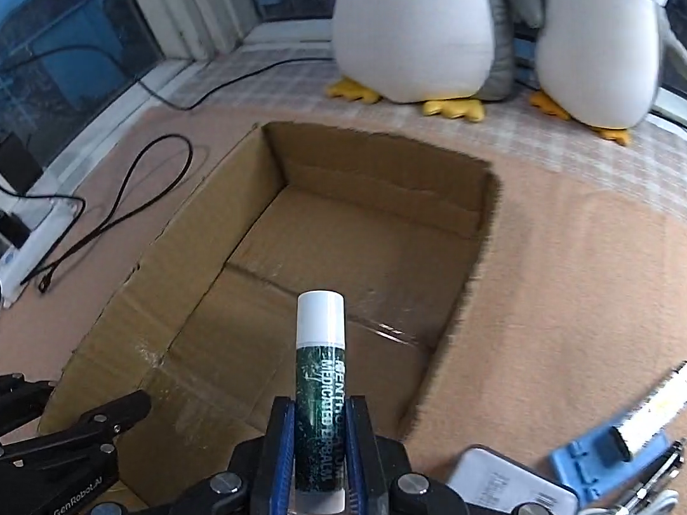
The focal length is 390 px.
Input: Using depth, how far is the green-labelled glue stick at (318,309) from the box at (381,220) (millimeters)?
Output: 152 millimeters
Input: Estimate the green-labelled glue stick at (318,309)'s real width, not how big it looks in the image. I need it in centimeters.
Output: Something like 1.5 centimeters.
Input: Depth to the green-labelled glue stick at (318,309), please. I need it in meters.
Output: It's about 0.128 meters away.
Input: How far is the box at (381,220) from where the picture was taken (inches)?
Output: Close to 10.3 inches.
